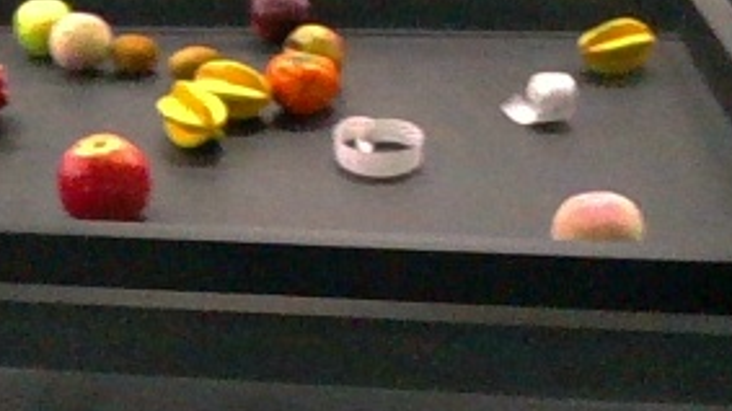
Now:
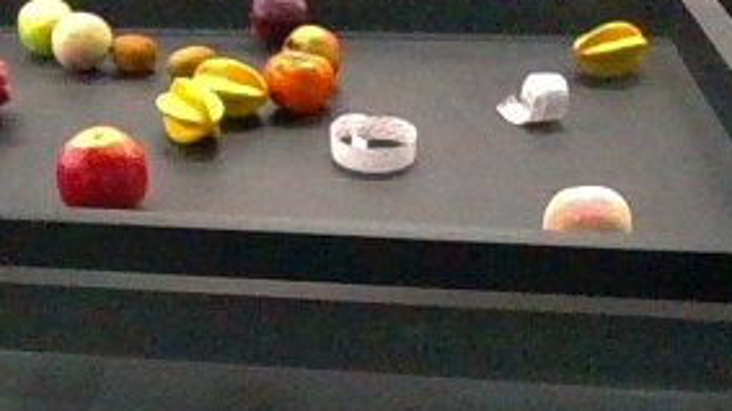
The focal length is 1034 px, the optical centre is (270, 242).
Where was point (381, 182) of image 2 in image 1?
[388, 187]
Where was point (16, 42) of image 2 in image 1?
[14, 42]
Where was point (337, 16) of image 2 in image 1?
[339, 13]
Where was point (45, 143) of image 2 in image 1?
[45, 149]
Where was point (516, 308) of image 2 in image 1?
[529, 324]
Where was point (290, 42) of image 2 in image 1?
[292, 42]
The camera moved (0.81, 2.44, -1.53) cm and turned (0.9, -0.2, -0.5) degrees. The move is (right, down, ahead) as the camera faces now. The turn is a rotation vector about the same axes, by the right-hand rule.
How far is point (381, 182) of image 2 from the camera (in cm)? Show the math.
Match in image 1: (388, 187)
Lens distortion: small
With the camera's turn undone = (388, 187) rotated by (-0.9, 0.2, 0.5) degrees = (392, 204)
Parallax in y = 204 - 182 = 22 px
Pixels from centre = 204 - 242 = -38 px
Depth = (focal length · move down - pixels from centre · move ahead) / parallax = (1034 · 2.44 - (-38) · (-1.53)) / 22 = (2522.96 - 58.14) / 22 = 2464.82 / 22 = 112.0 cm
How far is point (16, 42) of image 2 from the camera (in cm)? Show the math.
Match in image 1: (14, 42)
Lens distortion: small
With the camera's turn undone = (14, 42) rotated by (-0.9, 0.2, 0.5) degrees = (20, 57)
Parallax in y = 57 - 42 = 15 px
Pixels from centre = 57 - 242 = -185 px
Depth = (focal length · move down - pixels from centre · move ahead) / parallax = (1034 · 2.44 - (-185) · (-1.53)) / 15 = (2522.96 - 283.05) / 15 = 2239.91 / 15 = 149.3 cm
